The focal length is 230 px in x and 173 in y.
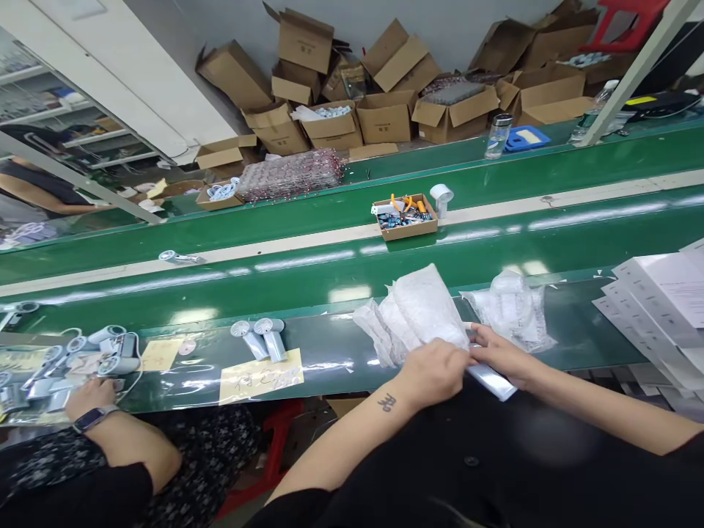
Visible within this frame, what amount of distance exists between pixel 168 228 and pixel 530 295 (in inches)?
71.01

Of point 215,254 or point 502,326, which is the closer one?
point 502,326

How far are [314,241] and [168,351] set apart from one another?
0.63 metres

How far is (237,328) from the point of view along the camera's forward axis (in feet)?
2.23

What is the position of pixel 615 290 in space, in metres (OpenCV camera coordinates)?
(0.571, 0.076, 0.427)

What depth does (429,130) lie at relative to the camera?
7.287 feet

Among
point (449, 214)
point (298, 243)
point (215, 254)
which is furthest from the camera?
point (215, 254)

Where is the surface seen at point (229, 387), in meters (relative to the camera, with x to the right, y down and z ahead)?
(-0.314, 0.428, 0.652)

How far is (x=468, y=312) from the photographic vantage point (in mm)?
608

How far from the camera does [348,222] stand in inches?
55.40

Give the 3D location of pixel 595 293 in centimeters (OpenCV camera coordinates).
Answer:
(64.8, 10.5, 53.0)

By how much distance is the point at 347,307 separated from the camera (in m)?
0.68

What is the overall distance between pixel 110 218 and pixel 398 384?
2100mm

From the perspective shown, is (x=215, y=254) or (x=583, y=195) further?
(x=215, y=254)

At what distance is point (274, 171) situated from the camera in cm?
113.6

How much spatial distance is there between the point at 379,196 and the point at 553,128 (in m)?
0.86

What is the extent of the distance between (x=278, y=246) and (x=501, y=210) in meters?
0.83

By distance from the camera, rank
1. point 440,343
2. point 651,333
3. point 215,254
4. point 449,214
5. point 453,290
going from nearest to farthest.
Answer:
point 440,343 < point 651,333 < point 453,290 < point 449,214 < point 215,254

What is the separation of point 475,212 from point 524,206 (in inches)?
6.52

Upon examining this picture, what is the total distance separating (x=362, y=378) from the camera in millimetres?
565

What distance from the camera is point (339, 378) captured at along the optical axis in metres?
0.58

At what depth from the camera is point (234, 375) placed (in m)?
0.67
